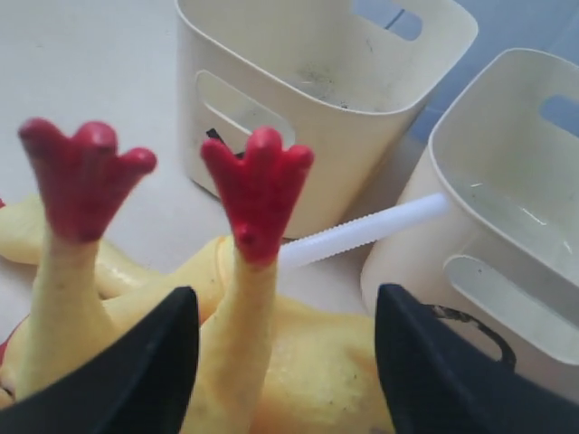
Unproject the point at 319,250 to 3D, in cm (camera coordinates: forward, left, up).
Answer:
(21.0, -1.5, -2.5)

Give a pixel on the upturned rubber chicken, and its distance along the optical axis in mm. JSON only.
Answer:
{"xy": [312, 371], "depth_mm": 209}

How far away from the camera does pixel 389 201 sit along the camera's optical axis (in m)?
0.423

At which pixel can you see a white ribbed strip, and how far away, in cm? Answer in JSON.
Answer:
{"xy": [363, 231], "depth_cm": 20.9}

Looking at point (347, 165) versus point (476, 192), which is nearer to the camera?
point (347, 165)

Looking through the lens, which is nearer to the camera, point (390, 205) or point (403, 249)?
point (403, 249)

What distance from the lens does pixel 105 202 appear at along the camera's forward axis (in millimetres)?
101

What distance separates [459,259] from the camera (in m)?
0.242

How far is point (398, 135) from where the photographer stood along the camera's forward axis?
0.312m

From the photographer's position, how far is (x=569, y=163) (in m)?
0.407

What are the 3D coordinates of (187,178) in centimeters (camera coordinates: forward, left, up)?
(38.3, 8.6, 1.6)

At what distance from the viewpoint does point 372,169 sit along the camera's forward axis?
334 millimetres

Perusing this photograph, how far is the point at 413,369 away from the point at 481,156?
0.388 metres

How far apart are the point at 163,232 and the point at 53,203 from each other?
0.246 m

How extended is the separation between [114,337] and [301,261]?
3.51 inches

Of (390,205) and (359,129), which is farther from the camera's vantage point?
(390,205)

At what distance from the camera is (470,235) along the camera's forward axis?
0.228m

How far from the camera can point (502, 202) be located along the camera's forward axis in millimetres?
448

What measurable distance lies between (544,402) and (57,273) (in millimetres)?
110
